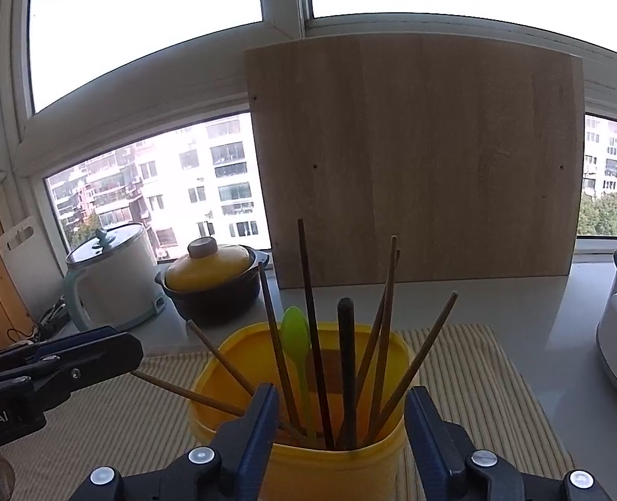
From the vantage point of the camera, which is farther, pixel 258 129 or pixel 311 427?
pixel 258 129

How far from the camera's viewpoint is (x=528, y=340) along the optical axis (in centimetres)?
38.8

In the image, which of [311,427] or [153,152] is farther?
[153,152]

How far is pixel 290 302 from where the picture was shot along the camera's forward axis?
1.857 ft

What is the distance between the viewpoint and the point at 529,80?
41.3 centimetres

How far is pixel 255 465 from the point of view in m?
0.076

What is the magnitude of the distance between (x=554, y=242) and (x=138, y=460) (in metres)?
0.713

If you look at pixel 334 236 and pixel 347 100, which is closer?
pixel 347 100

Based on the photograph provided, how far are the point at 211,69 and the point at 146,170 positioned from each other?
0.887 ft

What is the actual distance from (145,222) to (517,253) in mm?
757

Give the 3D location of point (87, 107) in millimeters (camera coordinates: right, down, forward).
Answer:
(-445, -304, 544)

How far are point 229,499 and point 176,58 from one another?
63.1 cm

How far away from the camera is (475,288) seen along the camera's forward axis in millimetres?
521

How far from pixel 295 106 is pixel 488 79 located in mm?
298

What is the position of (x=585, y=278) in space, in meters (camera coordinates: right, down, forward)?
(0.527, 0.032, 0.499)

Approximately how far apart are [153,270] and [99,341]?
493 mm

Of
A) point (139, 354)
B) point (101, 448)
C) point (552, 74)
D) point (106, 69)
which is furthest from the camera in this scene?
point (106, 69)

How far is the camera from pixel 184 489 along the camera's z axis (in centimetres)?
5.9

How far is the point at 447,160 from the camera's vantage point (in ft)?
1.596

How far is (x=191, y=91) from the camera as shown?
522 mm

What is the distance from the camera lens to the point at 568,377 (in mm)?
312

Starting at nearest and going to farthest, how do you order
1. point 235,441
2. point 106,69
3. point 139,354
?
point 235,441, point 139,354, point 106,69

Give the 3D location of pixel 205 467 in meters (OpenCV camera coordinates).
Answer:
(-0.026, 0.050, 0.067)
